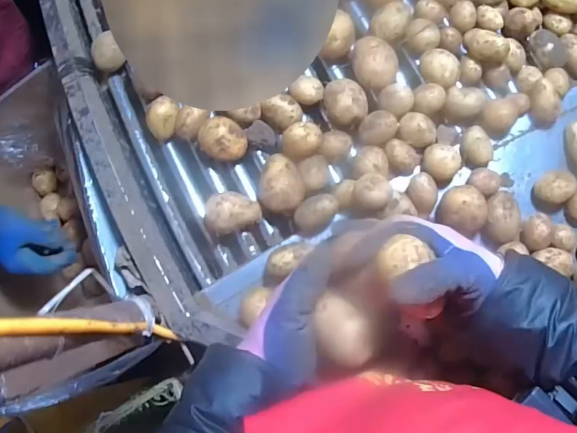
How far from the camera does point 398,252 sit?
1.066 ft

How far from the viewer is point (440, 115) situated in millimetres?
493

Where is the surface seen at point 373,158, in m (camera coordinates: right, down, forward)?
(0.088, -0.062, 0.469)

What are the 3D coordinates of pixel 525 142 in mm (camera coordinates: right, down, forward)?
(283, -99, 491)

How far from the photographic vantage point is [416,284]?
0.305 metres

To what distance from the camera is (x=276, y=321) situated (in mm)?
370

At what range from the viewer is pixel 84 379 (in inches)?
19.49

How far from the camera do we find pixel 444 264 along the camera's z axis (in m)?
0.309

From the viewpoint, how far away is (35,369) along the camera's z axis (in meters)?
0.561

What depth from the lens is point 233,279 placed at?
0.517 metres

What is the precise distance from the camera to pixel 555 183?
445mm

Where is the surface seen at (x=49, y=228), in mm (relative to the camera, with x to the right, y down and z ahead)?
(-304, 5, 511)
